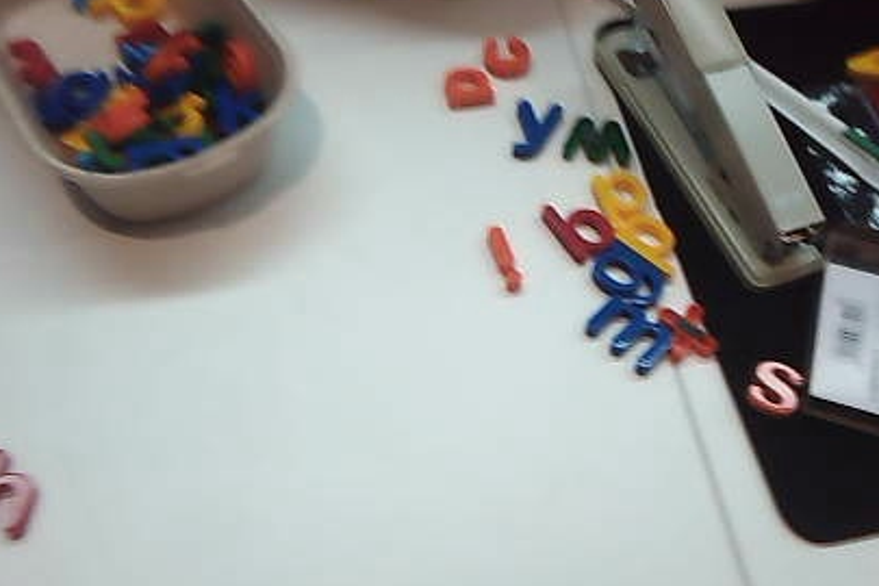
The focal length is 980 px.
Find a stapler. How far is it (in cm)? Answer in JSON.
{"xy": [676, 61], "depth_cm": 44.1}
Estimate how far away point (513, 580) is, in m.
0.36
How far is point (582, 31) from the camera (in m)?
0.51
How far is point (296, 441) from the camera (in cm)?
38.0
